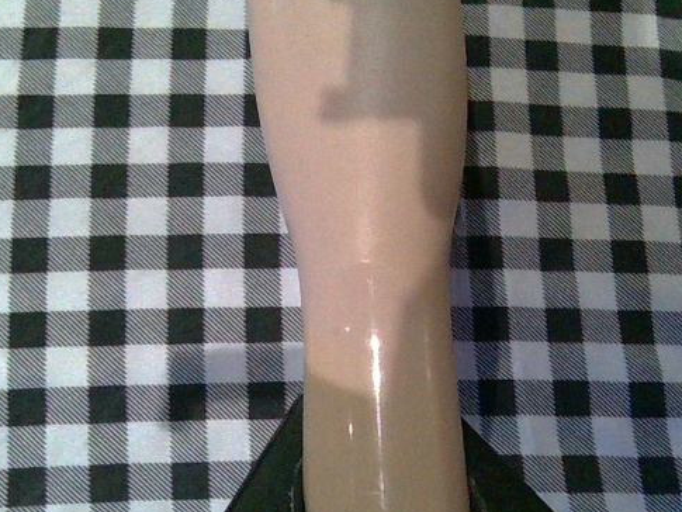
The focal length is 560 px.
Question: In terms of depth, which comes first from the camera: the pinkish brush handle @ column 364, row 228 or the spot at pixel column 483, row 215?
Answer: The pinkish brush handle @ column 364, row 228

Question: In terms of depth, which comes first from the camera: the spot at pixel column 551, row 345 or the spot at pixel column 438, row 59?
Answer: The spot at pixel column 438, row 59

Question: Nearer to camera: the spot at pixel column 439, row 279, or the spot at pixel column 146, row 331?
Answer: The spot at pixel column 439, row 279

Question: What is the distance between the camera and the spot at pixel column 145, row 349?
Answer: 0.14 m

Question: Compute the depth of the spot at pixel column 63, row 192 in camera coordinates.
Answer: 0.15 m

Question: Can you estimate how far the spot at pixel column 438, row 59 is from the pinkish brush handle @ column 364, row 228?
Answer: 0.03 m

